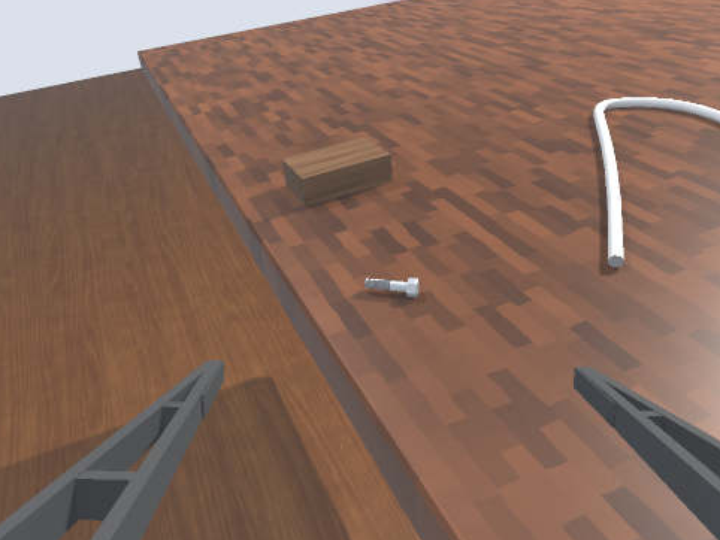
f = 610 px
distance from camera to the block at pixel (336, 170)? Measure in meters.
The depth is 0.378 meters.
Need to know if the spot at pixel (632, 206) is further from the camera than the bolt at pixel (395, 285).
yes
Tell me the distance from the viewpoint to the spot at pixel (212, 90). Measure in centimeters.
61.6 centimeters.
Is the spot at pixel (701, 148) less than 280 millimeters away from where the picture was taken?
no
